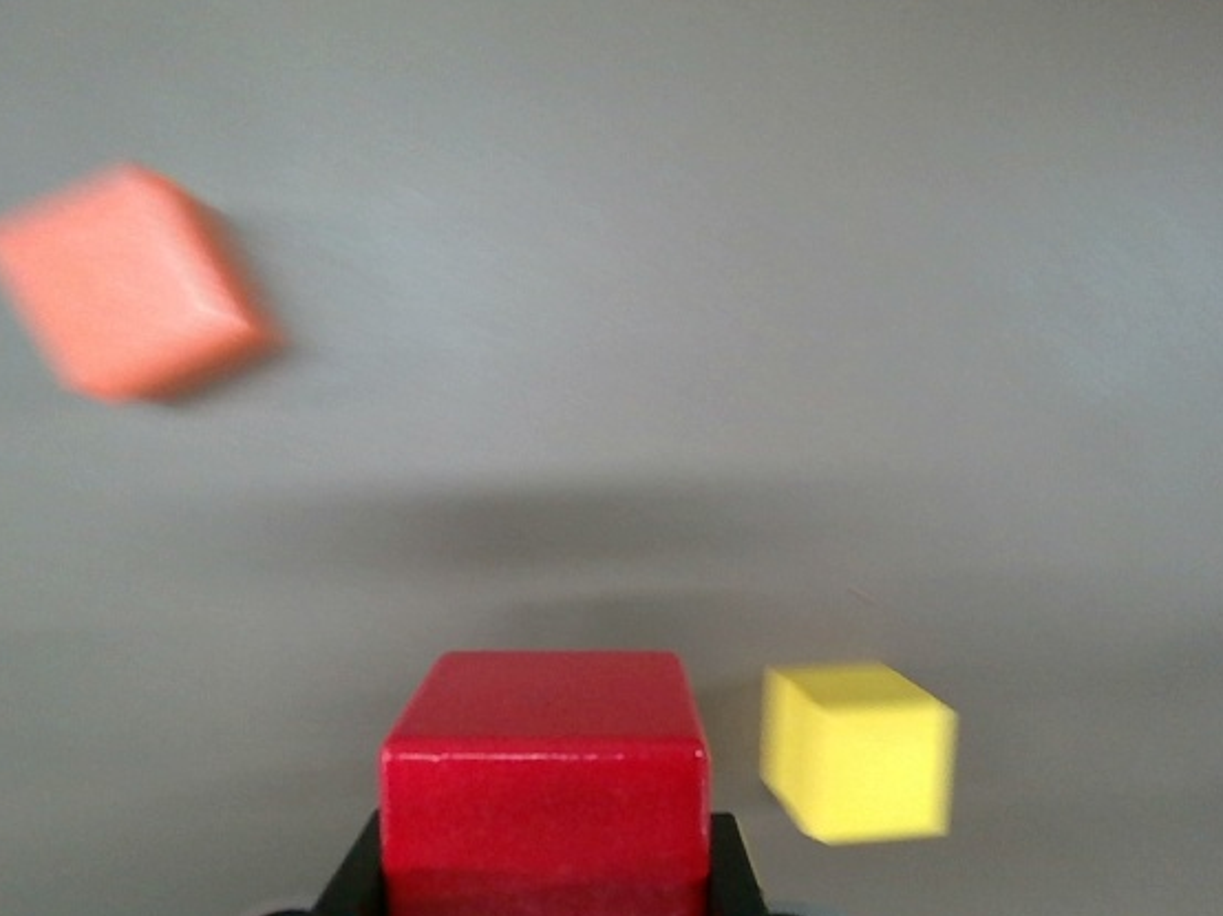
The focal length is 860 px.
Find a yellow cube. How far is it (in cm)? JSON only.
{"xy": [857, 742], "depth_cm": 28.8}
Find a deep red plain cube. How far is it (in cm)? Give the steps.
Pixel: (544, 775)
Opposite edges: (383, 843), (707, 843)
Size in pixels = 707 - 383 = 324 px
Real size: about 5.1 cm
Depth = focal length * real size / size in pixels = 860 * 5.1 / 324 = 13.5 cm
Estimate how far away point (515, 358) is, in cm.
29.8
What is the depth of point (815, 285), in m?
0.312
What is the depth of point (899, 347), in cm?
32.1
